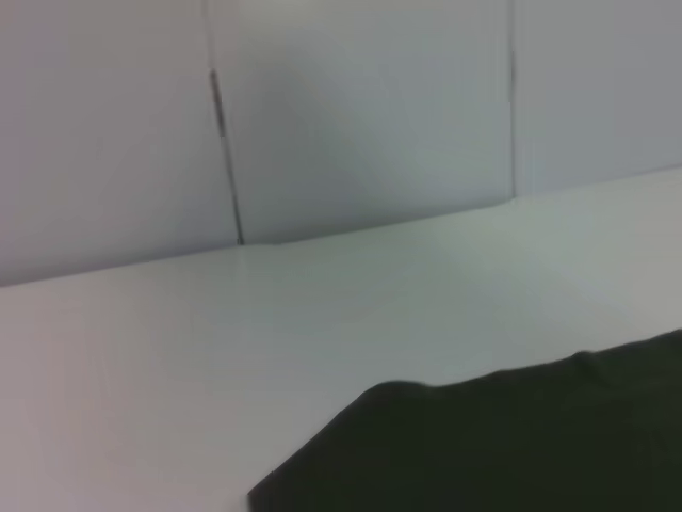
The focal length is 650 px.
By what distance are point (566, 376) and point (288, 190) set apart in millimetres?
427

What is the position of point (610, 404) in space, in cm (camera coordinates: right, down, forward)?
(18.0, 9.5, 42.8)

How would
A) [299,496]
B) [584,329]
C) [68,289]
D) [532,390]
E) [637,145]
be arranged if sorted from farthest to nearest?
[637,145] > [68,289] > [584,329] > [532,390] > [299,496]

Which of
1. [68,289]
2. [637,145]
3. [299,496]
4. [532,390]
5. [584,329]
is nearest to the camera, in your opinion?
[299,496]

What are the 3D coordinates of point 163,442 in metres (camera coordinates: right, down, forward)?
(-0.114, 0.122, 0.437)

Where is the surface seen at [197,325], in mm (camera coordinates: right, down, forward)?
(-127, 62, 607)

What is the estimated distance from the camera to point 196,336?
585mm

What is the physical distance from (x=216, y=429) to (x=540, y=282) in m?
0.341

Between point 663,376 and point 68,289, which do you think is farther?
point 68,289

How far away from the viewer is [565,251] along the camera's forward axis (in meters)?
0.691

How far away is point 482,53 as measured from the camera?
0.793m

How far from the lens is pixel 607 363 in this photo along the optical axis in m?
0.475

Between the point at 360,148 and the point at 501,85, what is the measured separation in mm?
194

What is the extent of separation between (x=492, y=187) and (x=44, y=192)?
0.546 meters

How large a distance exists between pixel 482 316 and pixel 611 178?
1.493 ft

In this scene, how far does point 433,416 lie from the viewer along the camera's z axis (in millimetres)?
432

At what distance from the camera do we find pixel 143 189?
0.751 m

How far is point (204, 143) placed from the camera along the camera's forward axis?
2.454ft

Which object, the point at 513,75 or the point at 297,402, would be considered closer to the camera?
the point at 297,402

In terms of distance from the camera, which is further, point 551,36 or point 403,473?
point 551,36

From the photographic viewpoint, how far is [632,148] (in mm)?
898

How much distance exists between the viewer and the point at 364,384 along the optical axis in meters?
0.481

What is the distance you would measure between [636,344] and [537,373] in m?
0.089
